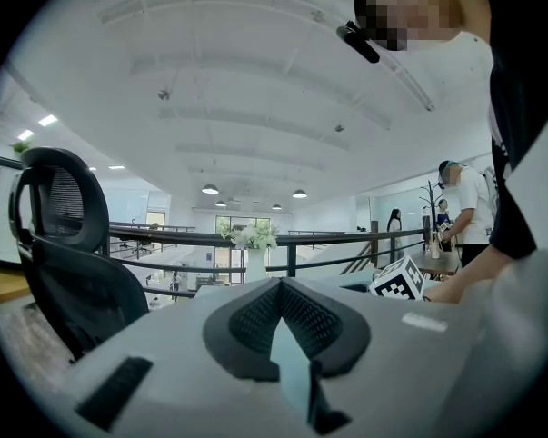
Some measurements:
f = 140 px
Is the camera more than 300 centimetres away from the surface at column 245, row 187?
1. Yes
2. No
1.
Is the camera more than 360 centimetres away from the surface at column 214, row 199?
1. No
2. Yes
2.
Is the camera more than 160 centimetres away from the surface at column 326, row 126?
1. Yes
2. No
1.
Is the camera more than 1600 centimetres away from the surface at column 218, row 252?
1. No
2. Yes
1.
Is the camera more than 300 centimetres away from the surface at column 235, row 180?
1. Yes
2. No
1.
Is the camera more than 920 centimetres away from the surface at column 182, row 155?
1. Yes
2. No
2.
